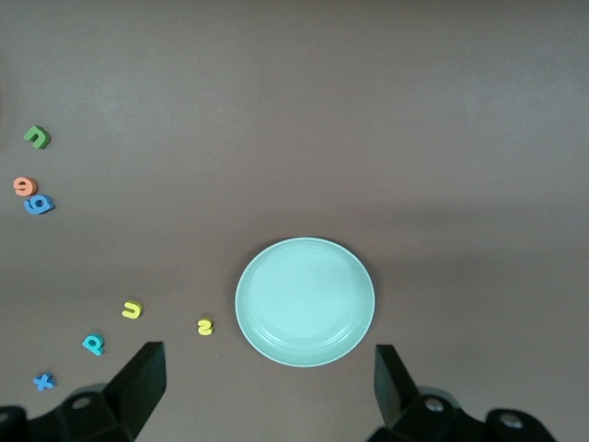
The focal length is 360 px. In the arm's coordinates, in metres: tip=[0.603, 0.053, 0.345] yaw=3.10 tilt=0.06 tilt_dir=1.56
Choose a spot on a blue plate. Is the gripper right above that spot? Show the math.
Blue plate: at (306, 292)
Where the gripper would land: (286, 221)
Error right in the image: about 0.027 m
Error up in the image: about -0.105 m
Image right, in the arm's axes = (cos(yaw), sin(yaw)) = (cos(3.10), sin(3.10)) = (-0.999, 0.042)
Image up, in the arm's axes = (-sin(yaw), cos(yaw)) = (-0.042, -0.999)
Move = error right * image right + error up * image up = 0.027 * (-0.999, 0.042) + (-0.105) * (-0.042, -0.999) = (-0.023, 0.106) m
Goal = tip + move = (0.603, 0.053) + (-0.023, 0.106) = (0.580, 0.159) m
Length of the move = sqrt((-0.023)^2 + 0.106^2) = 0.108 m
Lined up (within 0.02 m)? 0.108 >= 0.02, so no
